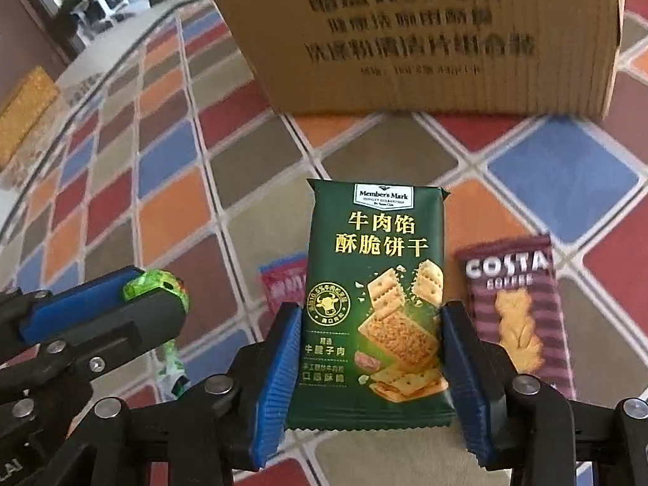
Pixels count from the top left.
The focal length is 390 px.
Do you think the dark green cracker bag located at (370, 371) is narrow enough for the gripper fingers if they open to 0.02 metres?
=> no
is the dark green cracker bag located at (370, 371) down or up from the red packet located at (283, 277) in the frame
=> down
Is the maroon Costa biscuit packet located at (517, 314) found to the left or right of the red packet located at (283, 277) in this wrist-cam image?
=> right
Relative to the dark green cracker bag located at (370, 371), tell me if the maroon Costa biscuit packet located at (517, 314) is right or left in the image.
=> right
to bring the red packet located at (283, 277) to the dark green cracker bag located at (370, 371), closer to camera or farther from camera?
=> closer
